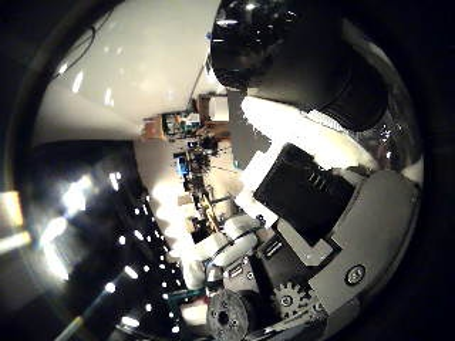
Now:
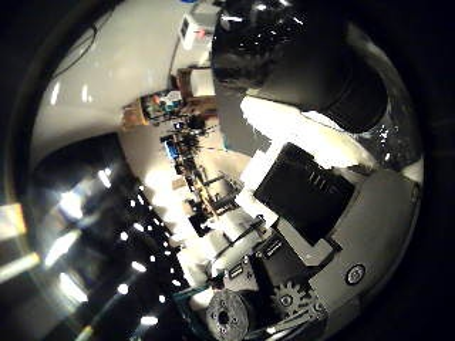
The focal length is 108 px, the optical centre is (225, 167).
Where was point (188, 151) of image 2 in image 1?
[198, 170]
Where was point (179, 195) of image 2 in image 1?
[184, 212]
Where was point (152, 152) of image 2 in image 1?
[164, 166]
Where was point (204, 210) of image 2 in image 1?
[206, 228]
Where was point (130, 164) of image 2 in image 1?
[140, 174]
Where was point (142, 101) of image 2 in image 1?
[164, 117]
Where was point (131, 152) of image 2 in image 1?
[144, 163]
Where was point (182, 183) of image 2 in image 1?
[188, 201]
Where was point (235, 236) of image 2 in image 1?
[235, 235]
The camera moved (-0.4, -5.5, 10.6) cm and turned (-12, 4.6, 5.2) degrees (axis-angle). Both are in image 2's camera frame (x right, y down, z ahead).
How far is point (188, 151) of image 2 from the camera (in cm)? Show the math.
In image 1: (198, 170)
Lens distortion: small
Without the rotation = (198, 170) rotated by (12, -4.6, -5.2) degrees = (187, 150)
Parallax in x = 187 - 188 = -1 px, too small to triangulate
Depth by eye ~ 462.1 cm
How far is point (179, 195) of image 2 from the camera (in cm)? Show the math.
In image 1: (184, 212)
Lens distortion: small
Without the rotation = (184, 212) rotated by (12, -4.6, -5.2) degrees = (180, 192)
Parallax in y = 192 - 195 = -3 px, too small to triangulate
Depth by eye ~ 604.0 cm
